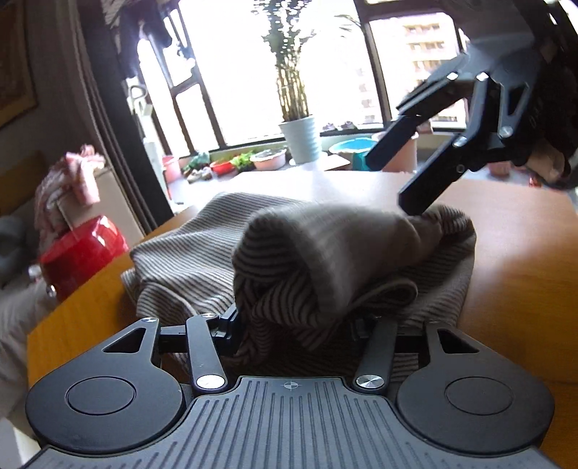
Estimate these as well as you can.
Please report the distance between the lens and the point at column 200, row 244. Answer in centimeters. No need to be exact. 26 centimeters.
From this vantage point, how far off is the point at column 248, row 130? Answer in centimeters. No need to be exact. 283 centimeters.
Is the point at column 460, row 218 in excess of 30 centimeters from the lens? No.
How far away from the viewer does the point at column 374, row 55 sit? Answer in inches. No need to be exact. 64 inches.
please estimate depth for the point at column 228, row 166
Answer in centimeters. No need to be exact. 273 centimeters.
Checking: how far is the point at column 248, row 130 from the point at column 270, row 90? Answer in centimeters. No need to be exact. 58 centimeters.
